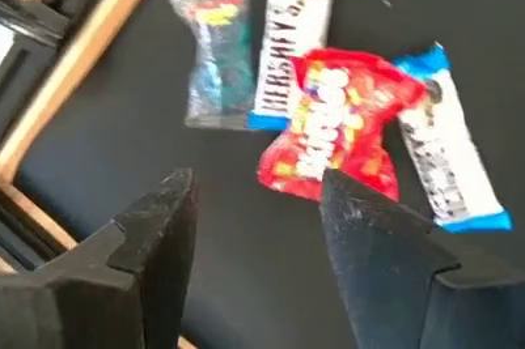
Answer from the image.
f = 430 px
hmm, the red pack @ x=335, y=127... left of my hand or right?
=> right
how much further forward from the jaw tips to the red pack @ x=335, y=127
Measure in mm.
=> 83
